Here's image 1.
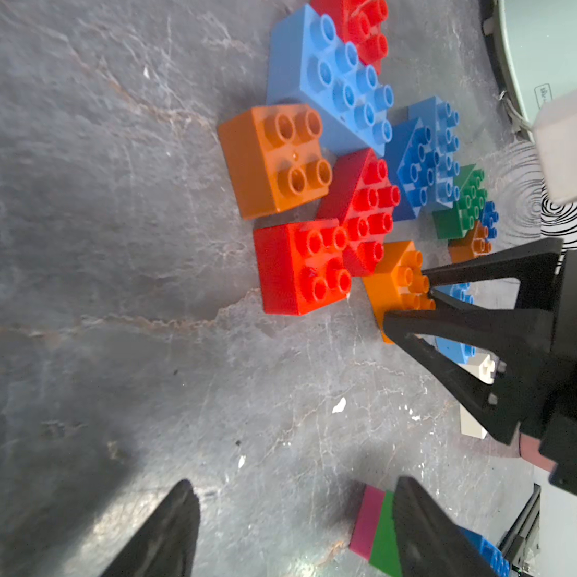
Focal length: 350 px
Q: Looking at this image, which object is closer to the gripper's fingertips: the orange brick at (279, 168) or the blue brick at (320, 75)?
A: The orange brick.
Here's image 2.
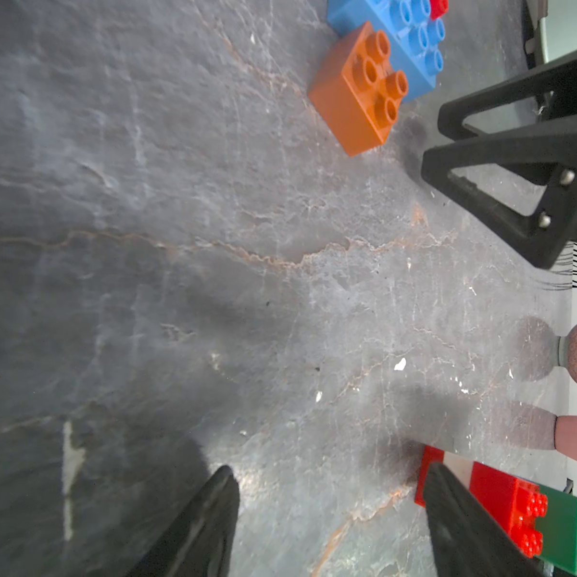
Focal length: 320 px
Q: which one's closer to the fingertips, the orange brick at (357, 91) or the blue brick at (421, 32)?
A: The orange brick.
